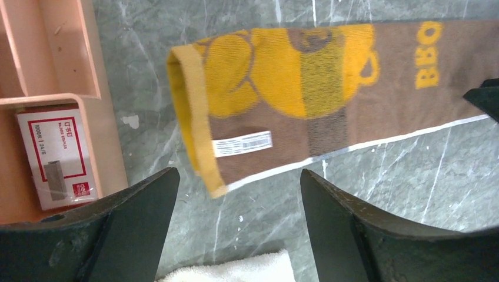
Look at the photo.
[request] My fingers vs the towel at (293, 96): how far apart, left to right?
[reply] 4.8 cm right.
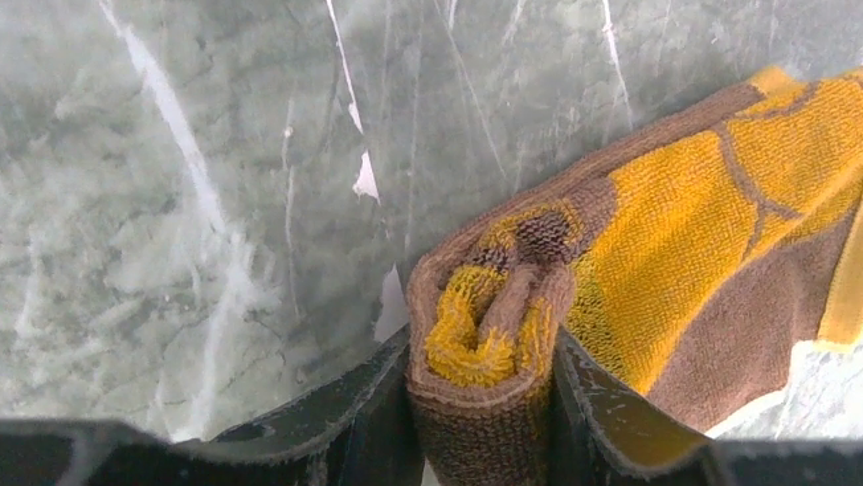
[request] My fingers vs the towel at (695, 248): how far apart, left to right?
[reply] 5.8 cm right.
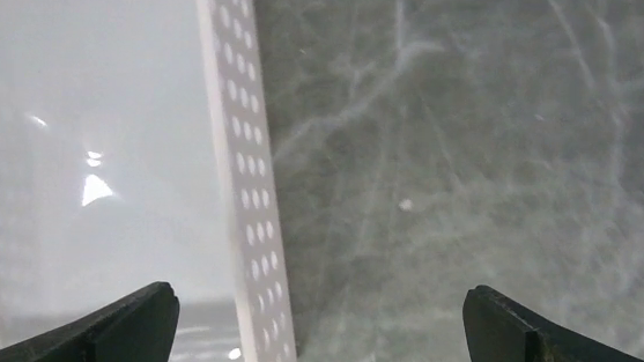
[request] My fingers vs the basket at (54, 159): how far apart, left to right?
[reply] 15.4 cm left.
